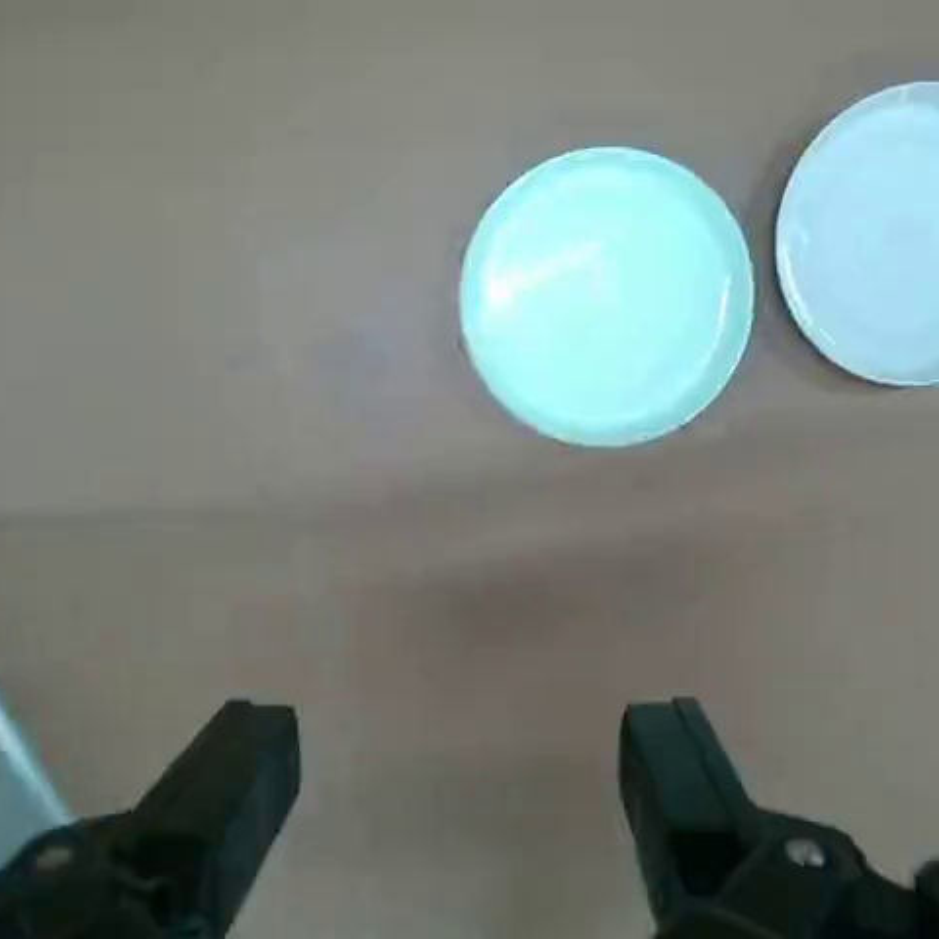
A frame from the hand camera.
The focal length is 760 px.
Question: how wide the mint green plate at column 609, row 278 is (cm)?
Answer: around 18.9 cm

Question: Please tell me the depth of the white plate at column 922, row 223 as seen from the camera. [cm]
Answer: around 49.0 cm

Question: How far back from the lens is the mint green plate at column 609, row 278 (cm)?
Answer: around 49.2 cm

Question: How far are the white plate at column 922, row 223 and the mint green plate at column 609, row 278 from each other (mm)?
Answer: around 208 mm

